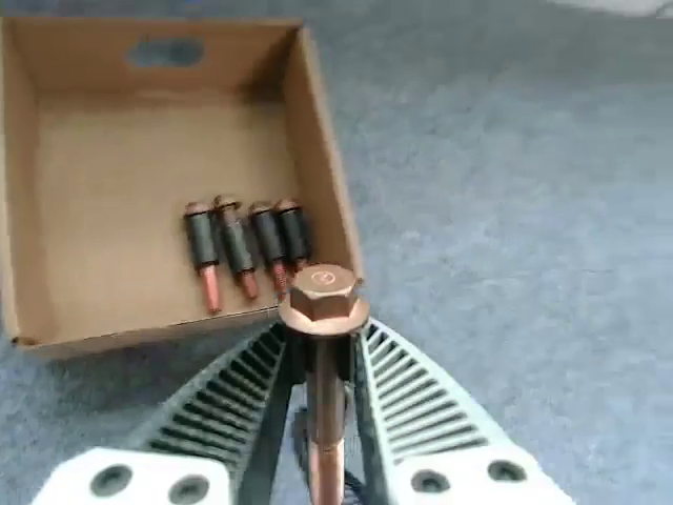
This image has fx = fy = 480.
Camera-to-bolt @ column 324, row 300 range in cm? Number only.
Answer:
10.8
Depth comparison between the surface at column 629, row 199 and the surface at column 42, row 258: which is farther?
Answer:
surface at column 629, row 199
What's the depth of the surface at column 125, row 302 in this frame in cm? Number only.
Answer:
28.6
